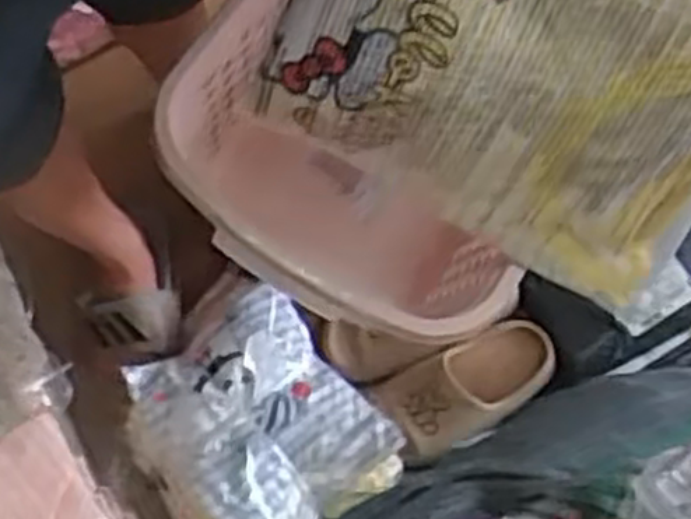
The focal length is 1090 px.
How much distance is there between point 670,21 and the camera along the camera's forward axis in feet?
2.093

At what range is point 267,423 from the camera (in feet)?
3.864

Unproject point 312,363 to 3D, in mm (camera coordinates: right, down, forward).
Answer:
(-37, 117, 1237)

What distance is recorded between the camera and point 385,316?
0.793 m

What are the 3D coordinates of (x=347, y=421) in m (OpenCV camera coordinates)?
(0.002, 0.178, 1.203)

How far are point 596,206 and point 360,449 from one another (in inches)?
21.63

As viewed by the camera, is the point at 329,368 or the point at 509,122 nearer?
the point at 509,122

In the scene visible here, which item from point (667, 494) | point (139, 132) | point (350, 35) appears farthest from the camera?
point (139, 132)

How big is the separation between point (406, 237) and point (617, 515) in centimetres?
33.4

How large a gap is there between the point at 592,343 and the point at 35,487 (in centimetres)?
88.6

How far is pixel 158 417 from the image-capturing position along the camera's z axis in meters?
1.175

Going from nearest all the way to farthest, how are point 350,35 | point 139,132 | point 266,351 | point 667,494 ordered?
point 350,35 → point 667,494 → point 266,351 → point 139,132

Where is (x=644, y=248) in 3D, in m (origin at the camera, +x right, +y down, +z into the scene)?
(0.197, -0.007, 0.730)

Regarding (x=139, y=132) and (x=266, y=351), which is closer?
(x=266, y=351)

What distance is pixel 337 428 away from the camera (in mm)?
1196

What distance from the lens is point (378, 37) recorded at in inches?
26.41

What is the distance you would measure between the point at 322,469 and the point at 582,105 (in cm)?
62.9

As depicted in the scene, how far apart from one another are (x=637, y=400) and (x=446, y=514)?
0.264 metres

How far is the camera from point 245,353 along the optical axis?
3.955 feet

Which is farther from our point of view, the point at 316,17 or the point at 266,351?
the point at 266,351

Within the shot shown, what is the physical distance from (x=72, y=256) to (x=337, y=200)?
448mm

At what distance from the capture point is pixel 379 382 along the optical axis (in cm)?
126.8

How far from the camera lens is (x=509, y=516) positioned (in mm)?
1123
